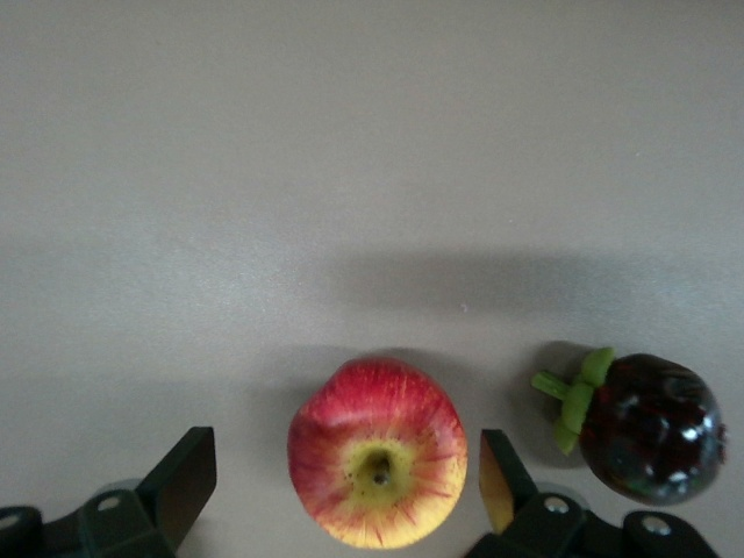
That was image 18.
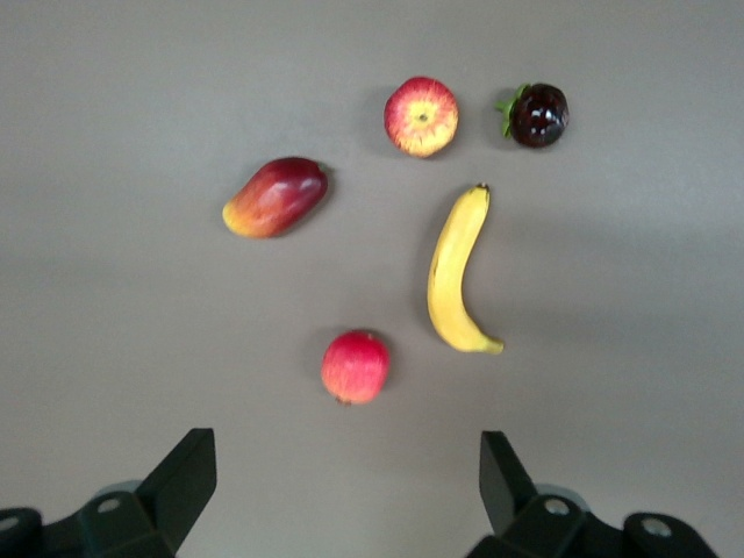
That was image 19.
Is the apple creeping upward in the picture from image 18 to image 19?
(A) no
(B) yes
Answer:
B
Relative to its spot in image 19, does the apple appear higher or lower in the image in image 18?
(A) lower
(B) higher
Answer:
A
